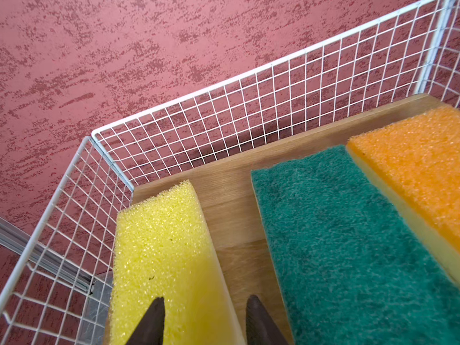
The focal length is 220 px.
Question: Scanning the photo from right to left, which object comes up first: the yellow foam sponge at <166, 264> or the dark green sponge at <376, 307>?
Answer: The dark green sponge.

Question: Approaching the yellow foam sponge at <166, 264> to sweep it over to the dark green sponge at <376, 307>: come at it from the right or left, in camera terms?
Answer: Left.

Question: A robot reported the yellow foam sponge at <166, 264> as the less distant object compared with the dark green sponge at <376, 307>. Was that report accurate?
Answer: No.

